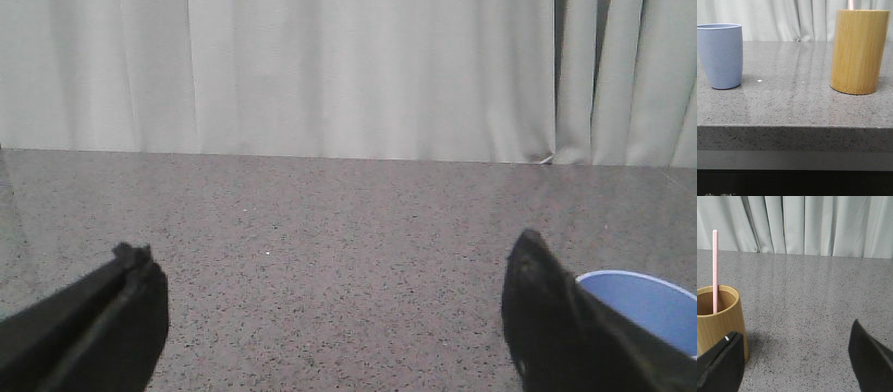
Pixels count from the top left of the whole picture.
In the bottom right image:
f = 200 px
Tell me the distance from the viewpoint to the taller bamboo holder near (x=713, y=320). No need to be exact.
11 inches.
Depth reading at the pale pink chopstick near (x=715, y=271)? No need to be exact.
12 inches.
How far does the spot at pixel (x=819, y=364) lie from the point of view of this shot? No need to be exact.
14 inches.
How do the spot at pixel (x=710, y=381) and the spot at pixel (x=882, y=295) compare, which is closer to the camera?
The spot at pixel (x=710, y=381).
